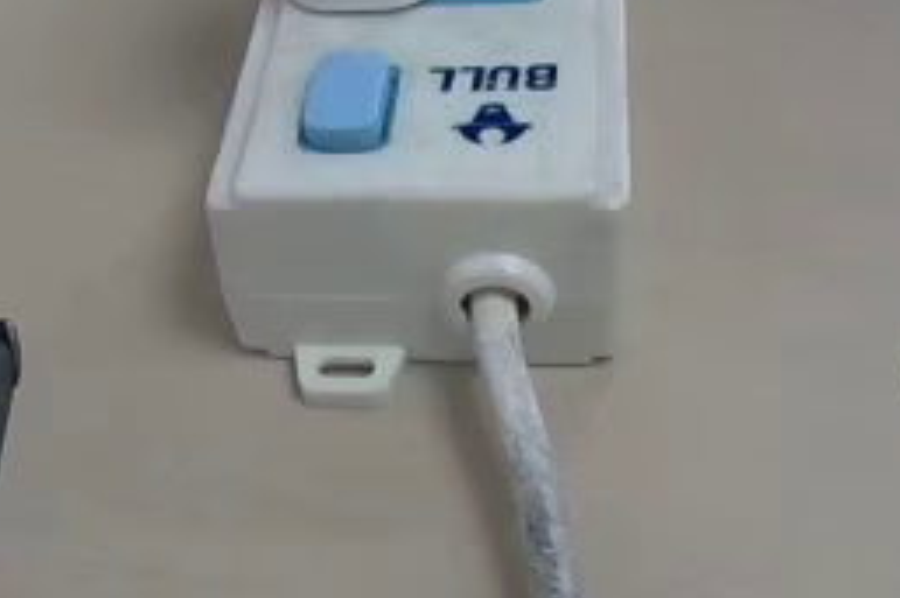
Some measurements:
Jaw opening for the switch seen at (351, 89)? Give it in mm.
about 12 mm

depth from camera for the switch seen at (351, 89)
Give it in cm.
about 18.5 cm

